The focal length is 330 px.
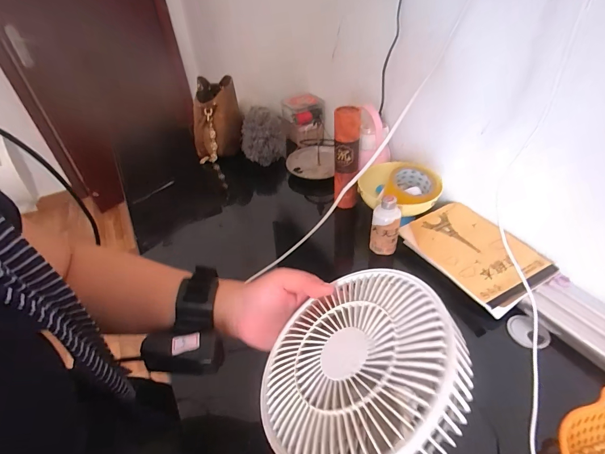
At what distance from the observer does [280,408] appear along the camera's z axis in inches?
9.03

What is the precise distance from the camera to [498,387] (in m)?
0.53

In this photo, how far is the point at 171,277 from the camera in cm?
33.2

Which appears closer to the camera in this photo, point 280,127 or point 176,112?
point 280,127

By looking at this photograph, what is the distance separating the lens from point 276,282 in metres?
0.30

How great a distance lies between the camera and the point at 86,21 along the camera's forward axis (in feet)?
3.63

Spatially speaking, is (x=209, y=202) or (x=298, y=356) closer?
(x=298, y=356)

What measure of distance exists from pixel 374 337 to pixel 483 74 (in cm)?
57.9

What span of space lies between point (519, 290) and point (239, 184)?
32.65 inches

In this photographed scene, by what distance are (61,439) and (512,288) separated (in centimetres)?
62.6

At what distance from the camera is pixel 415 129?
0.72 metres

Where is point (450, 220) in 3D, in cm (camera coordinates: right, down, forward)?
(29.9, -1.3, 65.9)

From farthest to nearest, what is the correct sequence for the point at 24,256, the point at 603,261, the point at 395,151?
the point at 395,151 → the point at 603,261 → the point at 24,256

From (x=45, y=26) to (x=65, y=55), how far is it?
0.12 meters

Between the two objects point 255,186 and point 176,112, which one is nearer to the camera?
point 255,186

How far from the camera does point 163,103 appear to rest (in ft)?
4.17

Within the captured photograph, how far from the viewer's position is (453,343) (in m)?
0.19

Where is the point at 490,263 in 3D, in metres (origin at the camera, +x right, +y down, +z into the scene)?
(0.325, 0.062, 0.568)

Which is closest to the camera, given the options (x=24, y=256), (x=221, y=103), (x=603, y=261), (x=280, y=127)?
(x=24, y=256)

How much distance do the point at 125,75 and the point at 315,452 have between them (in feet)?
4.53

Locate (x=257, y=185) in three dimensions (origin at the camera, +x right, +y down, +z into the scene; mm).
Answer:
(-148, -137, 1091)

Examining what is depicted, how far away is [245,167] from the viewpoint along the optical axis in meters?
1.04

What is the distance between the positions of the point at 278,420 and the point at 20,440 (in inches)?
11.45
